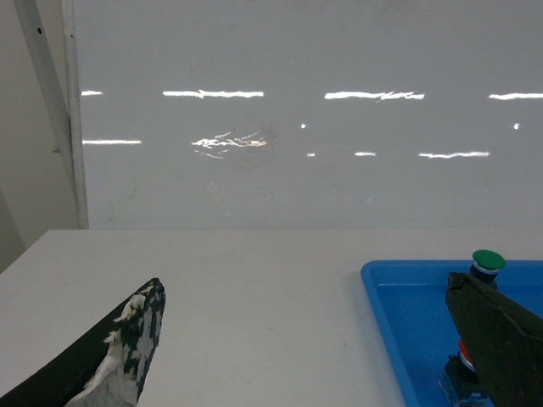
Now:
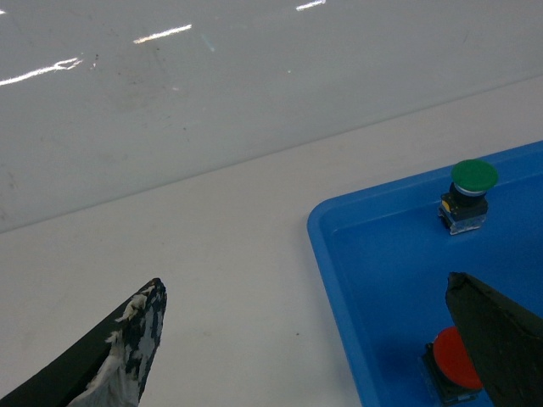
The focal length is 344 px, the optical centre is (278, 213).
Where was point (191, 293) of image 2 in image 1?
[260, 302]
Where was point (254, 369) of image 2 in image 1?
[309, 360]
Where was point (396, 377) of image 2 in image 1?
[422, 386]
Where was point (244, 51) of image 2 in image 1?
[331, 152]
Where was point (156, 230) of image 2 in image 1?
[234, 256]
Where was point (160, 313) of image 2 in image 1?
on the gripper
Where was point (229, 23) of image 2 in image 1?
[327, 133]
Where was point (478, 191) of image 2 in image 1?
[491, 270]
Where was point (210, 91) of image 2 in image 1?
[299, 172]
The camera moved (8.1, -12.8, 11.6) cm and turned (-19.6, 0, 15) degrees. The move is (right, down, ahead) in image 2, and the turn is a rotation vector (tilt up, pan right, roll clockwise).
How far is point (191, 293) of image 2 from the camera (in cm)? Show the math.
In image 1: (260, 302)
Lens distortion: small
With the camera's turn undone = (260, 302) rotated by (19.6, 0, -15) degrees = (268, 185)
Shift in y = 185 - 293 = -108 px
Pixels from centre = 185 - 213 = -28 px
Depth = (focal length * move down - pixels from centre * move ahead) / shift = (344 * (-12.8) - (-28) * 11.6) / (-108) = (-4403.2 - (-324.8)) / (-108) = -4078.4 / (-108) = 37.8 cm
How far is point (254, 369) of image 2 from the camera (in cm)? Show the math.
In image 1: (309, 360)
Lens distortion: small
With the camera's turn undone = (309, 360) rotated by (19.6, 0, -15) degrees = (326, 224)
Shift in y = 224 - 369 = -145 px
Pixels from centre = 224 - 213 = 11 px
Depth = (focal length * move down - pixels from centre * move ahead) / shift = (344 * (-12.8) - 11 * 11.6) / (-145) = (-4403.2 - 127.6) / (-145) = -4530.8 / (-145) = 31.2 cm
